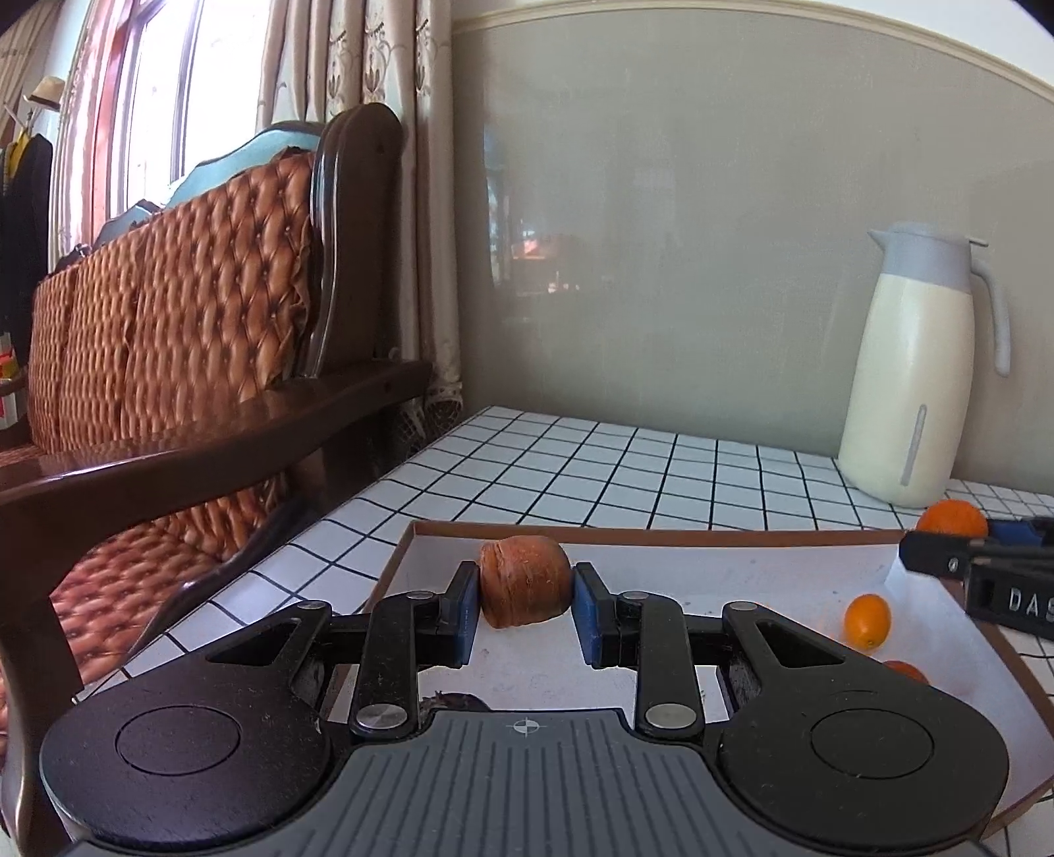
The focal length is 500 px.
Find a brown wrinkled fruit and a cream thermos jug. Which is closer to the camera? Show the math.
Brown wrinkled fruit: pixel (525, 572), depth ≈ 13.5 cm
Cream thermos jug: pixel (909, 400), depth ≈ 34.6 cm
Comparison: 13.5 < 34.6
Answer: brown wrinkled fruit
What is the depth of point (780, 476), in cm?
44.6
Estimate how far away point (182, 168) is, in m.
0.913
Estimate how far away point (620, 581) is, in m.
0.280
